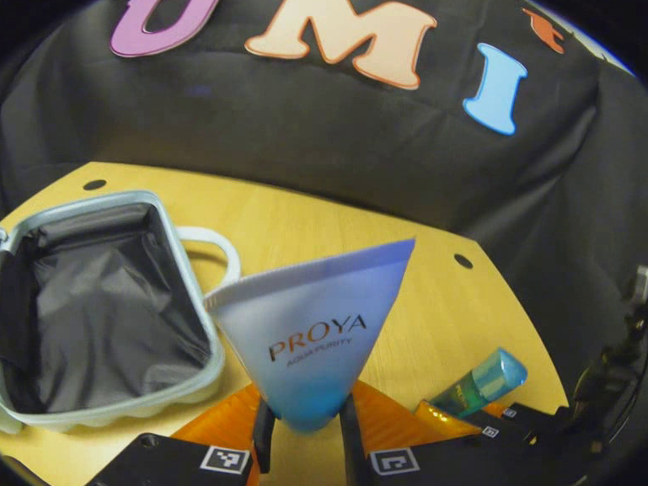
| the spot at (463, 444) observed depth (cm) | 5 |
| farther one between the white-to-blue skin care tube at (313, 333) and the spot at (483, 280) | spot at (483, 280) |
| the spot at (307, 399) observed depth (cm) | 8 |
